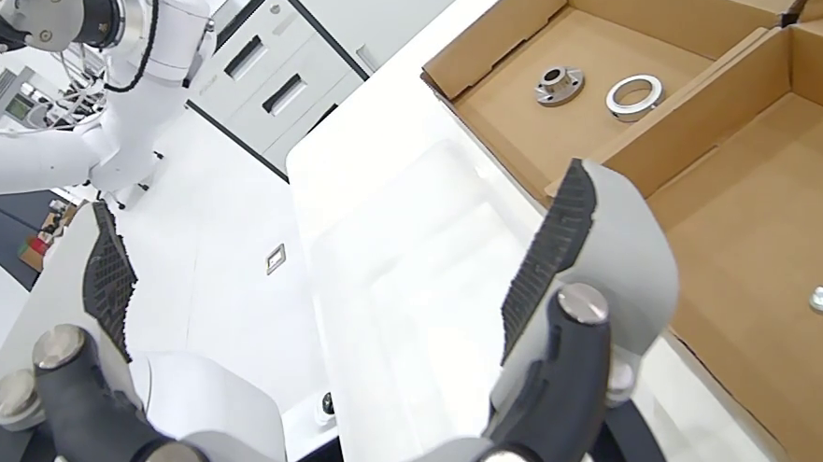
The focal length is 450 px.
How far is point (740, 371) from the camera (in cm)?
26.4
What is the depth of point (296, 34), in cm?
105.9
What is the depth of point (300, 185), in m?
0.827
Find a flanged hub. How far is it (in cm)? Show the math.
Position in the image: (558, 86)
Edge pixels: (535, 87), (582, 87)
Size in the image = 582 − 535 = 47 px
Real size ≈ 5.1 cm
Depth = focal length × real size / size in the image = 450 × 5.1 / 47 = 48.8 cm
